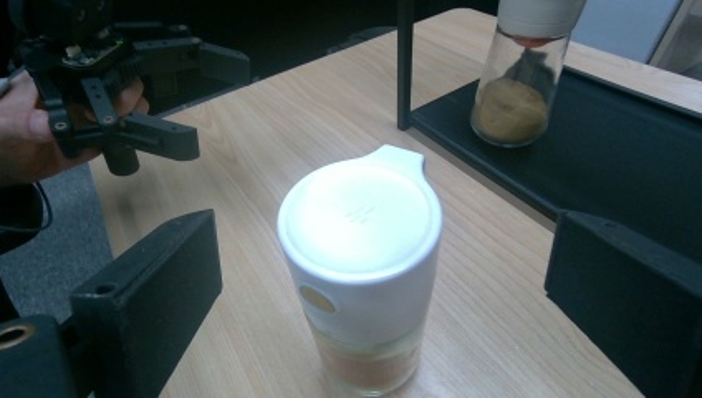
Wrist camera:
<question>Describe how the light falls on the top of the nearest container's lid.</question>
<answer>The top of the lid is brightly lit and looks washed out.</answer>
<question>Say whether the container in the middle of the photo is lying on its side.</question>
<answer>No, it's upright.</answer>
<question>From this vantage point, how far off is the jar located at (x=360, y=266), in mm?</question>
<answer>Estimated at 138 mm.</answer>
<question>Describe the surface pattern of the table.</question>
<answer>The table has a light brown wood-grain pattern.</answer>
